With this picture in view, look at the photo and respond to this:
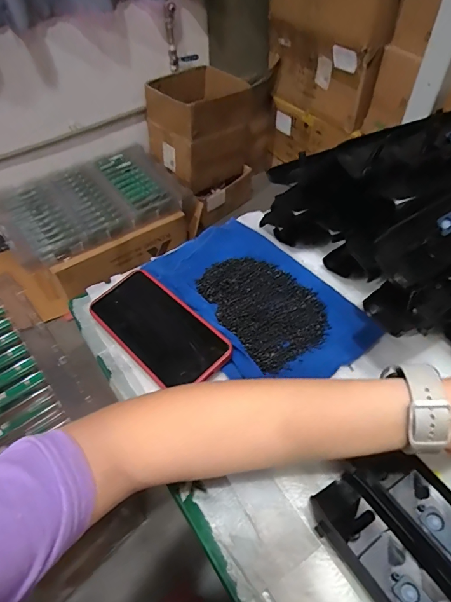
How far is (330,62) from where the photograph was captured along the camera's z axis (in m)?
1.454

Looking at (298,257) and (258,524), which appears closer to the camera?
(258,524)

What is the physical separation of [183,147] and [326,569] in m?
1.511

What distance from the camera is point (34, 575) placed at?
215 mm

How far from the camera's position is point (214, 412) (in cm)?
27.2

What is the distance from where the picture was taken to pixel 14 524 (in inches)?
8.13

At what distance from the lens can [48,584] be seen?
2.595ft

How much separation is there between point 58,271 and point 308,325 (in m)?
1.152

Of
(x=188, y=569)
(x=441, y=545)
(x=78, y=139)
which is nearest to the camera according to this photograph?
(x=441, y=545)

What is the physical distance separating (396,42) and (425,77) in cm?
87.3

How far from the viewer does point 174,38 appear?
1517 millimetres

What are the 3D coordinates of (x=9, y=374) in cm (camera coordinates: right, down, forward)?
(-36.9, 12.5, 66.3)

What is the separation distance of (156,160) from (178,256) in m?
1.283

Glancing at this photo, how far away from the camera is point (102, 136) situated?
160.6 centimetres

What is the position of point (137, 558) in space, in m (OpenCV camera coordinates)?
(-0.216, 0.631, 0.935)

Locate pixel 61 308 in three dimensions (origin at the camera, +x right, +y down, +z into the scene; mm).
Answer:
(-588, 29, 1407)

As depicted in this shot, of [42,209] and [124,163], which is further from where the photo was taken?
[124,163]

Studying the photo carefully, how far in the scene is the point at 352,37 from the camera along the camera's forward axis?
1309 millimetres

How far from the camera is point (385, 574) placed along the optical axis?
0.900 ft

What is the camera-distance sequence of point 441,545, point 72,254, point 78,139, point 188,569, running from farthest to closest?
point 78,139 > point 72,254 > point 188,569 > point 441,545

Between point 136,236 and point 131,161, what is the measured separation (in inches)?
18.01

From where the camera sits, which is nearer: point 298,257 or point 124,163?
point 298,257

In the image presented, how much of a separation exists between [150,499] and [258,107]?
5.233 ft
